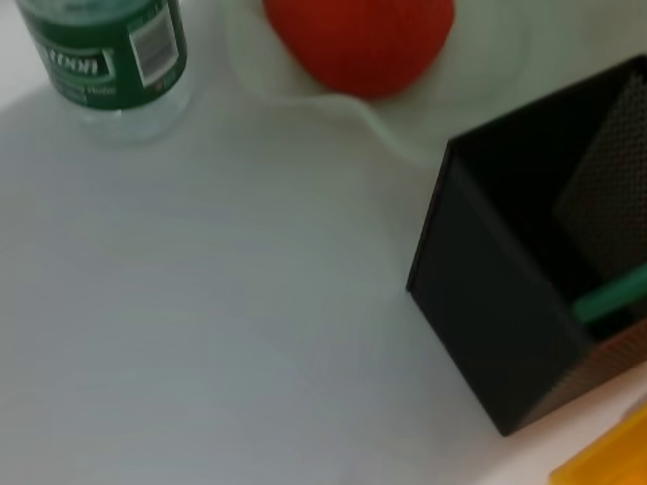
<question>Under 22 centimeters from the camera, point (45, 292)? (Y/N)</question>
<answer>N</answer>
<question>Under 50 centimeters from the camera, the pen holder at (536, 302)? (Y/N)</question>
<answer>Y</answer>
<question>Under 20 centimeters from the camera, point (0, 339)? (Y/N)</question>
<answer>N</answer>
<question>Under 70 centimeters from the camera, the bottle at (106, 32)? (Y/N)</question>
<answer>Y</answer>
